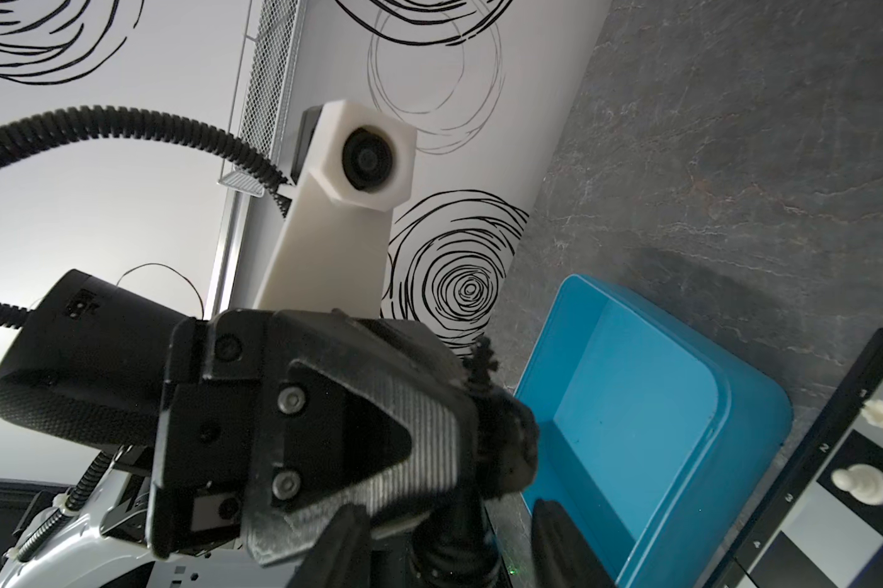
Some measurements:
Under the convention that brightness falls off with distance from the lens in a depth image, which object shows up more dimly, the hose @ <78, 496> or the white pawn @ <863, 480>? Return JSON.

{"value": "the hose"}

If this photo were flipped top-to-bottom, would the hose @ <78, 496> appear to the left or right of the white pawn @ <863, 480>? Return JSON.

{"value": "left"}

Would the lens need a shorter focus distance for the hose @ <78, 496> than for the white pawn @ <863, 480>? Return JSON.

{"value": "no"}

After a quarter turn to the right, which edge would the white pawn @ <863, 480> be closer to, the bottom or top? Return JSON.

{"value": "bottom"}

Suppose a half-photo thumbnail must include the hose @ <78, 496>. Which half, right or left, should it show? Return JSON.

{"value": "left"}

